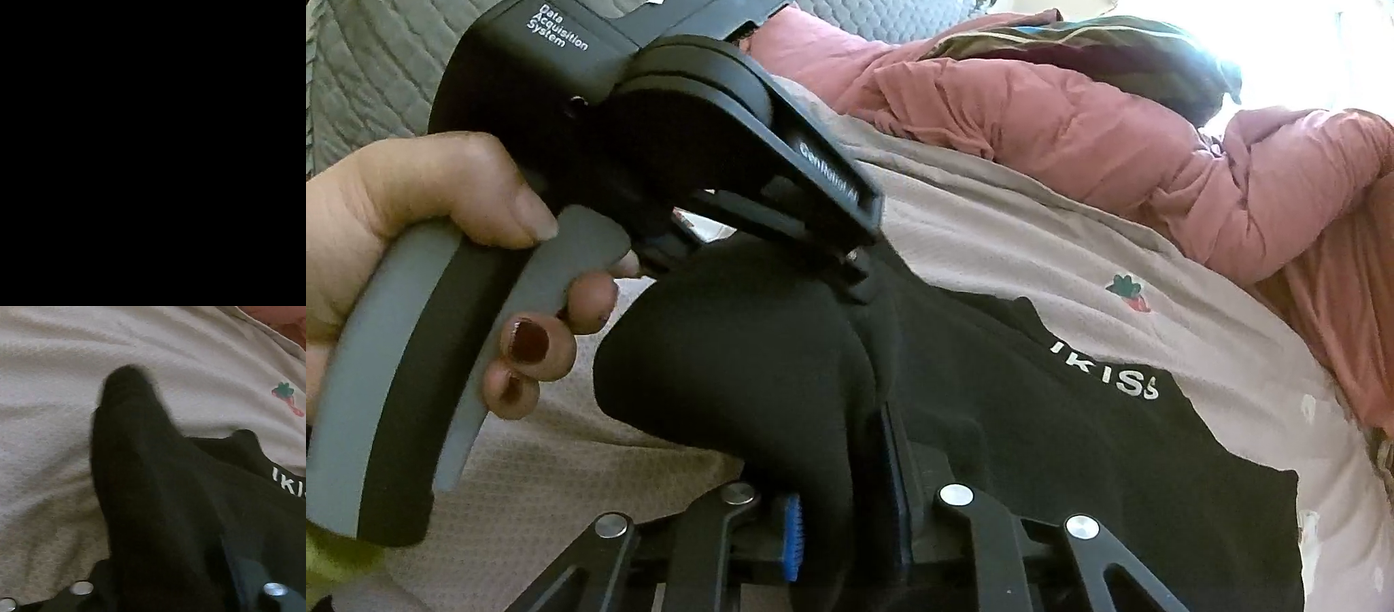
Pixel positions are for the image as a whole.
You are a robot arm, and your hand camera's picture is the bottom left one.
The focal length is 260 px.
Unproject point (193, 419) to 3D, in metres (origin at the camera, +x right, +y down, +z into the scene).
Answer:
(0.035, -0.035, 0.226)

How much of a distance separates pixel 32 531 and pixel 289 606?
130mm

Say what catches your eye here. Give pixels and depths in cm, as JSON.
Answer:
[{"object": "black garment", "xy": [282, 512], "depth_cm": 20.5}, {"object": "pinkish blanket", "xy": [8, 470], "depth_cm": 14.1}]

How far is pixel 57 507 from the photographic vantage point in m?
0.146

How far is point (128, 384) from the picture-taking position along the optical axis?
0.497 ft

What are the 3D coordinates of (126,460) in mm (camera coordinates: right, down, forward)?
(-13, 1, 126)

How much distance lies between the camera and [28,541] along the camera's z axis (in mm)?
128

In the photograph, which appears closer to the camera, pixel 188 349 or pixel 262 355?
pixel 188 349

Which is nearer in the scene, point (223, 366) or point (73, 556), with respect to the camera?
point (73, 556)

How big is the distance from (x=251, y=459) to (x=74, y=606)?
20.0 cm

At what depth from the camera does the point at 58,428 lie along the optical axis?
170 mm

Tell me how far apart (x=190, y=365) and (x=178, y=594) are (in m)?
0.224

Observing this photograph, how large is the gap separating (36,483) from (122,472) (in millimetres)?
60

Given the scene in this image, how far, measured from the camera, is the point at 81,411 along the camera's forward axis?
18.4 cm

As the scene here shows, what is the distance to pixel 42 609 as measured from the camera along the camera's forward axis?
0.073 m

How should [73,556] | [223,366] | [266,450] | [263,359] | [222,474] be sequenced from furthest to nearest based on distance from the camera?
1. [263,359]
2. [223,366]
3. [266,450]
4. [222,474]
5. [73,556]

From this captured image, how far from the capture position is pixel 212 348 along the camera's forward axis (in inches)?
11.83

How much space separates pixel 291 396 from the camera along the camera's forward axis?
0.347m
